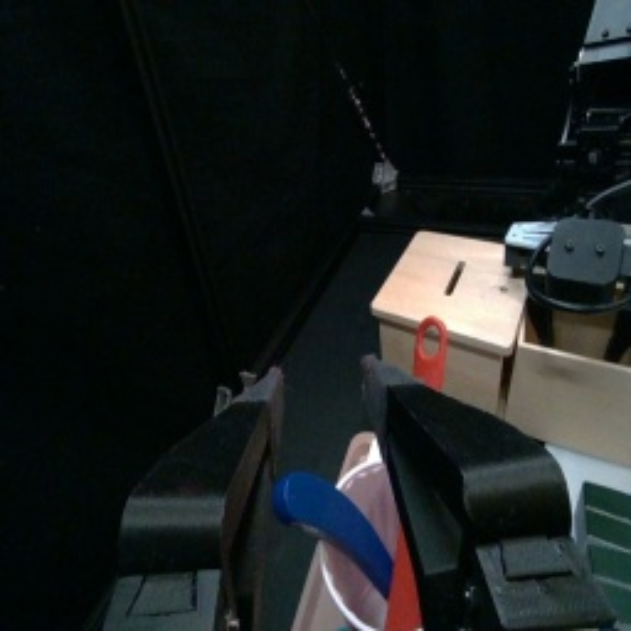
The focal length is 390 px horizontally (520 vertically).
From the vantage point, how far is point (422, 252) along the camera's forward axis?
18.10 inches

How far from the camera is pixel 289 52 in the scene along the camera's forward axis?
527 millimetres

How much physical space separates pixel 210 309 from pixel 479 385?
0.288 m

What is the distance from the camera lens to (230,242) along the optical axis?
1.512 feet

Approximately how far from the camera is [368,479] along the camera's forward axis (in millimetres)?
280

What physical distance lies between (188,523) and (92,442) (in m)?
0.318

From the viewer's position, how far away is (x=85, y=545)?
0.333 metres

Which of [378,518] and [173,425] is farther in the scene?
[173,425]

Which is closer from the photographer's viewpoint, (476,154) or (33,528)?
(33,528)

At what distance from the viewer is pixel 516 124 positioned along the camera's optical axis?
0.724m

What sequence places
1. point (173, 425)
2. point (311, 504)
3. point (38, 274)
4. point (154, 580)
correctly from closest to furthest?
point (154, 580), point (311, 504), point (38, 274), point (173, 425)

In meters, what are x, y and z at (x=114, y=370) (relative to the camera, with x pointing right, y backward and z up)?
(-0.181, -0.344, -0.035)

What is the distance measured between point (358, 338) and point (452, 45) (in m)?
0.482

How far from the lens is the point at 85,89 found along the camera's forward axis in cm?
30.2

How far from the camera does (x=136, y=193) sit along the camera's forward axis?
1.144 feet

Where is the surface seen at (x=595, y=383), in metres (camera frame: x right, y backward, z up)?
(0.242, -0.333, -0.042)

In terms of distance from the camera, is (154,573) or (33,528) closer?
(154,573)

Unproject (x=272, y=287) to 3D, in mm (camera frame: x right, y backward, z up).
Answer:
(-62, -540, 33)

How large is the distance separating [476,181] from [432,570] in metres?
0.786

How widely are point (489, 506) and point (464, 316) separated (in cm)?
32.6

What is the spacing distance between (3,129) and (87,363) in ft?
0.463

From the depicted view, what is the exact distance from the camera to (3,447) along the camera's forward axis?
10.85 inches

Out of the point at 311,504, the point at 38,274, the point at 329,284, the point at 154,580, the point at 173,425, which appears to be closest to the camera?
the point at 154,580
